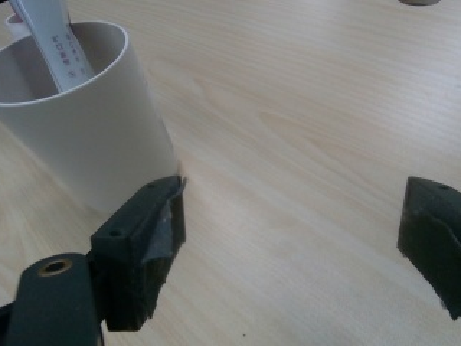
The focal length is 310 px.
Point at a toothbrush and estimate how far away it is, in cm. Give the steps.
Position in the image: (66, 49)
Edge pixels: (37, 46), (70, 28)
Span in pixels = sqrt((70 - 37)^2 + (46 - 28)^2) = 38 px
Actual span: about 1.8 cm
Distance = focal length * actual span / span in pixels = 310 * 1.8 / 38 = 14.7 cm
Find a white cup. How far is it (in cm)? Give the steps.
Position in the image: (91, 127)
Edge pixels: (26, 145), (146, 85)
Span in pixels = sqrt((146 - 26)^2 + (145 - 85)^2) = 134 px
Actual span: about 6.8 cm
Distance = focal length * actual span / span in pixels = 310 * 6.8 / 134 = 15.7 cm
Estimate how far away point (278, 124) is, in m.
0.25
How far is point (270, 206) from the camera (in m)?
0.21
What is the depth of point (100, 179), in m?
0.18
